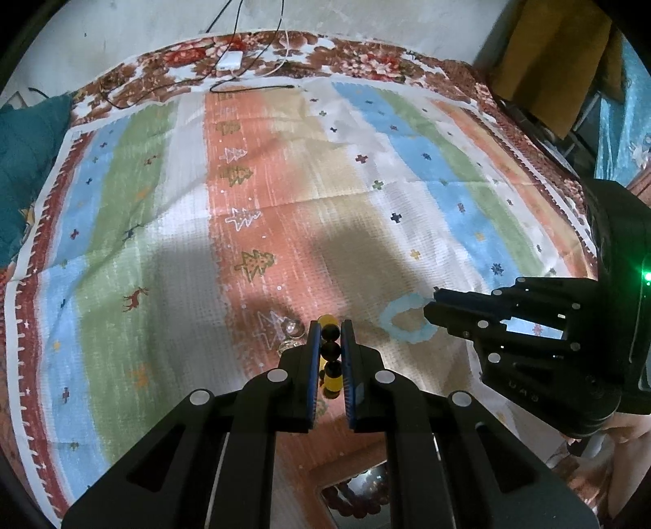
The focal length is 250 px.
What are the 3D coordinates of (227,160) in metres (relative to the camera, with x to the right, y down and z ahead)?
(-0.150, -0.157, 0.320)

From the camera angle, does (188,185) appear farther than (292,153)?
No

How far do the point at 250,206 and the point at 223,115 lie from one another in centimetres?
24.2

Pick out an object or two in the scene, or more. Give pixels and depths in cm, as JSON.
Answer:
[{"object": "striped cloth", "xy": [163, 285], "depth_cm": 21.9}]

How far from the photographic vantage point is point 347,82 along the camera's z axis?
53.6 centimetres

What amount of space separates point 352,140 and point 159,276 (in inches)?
14.18

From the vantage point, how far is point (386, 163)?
366mm

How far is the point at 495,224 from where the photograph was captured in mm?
373

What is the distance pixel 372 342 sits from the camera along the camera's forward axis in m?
0.237

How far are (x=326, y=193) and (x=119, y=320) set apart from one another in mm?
295

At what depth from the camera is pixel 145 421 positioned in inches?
5.83

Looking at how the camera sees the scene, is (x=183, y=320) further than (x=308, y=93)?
No

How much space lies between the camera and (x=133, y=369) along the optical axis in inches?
6.69

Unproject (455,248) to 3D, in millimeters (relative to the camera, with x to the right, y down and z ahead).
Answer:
(173, -29, 314)

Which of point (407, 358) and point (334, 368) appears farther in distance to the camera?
point (407, 358)

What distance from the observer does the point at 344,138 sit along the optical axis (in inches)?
15.58

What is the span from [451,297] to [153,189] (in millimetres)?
368

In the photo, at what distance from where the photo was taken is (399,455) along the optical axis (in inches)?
1.77
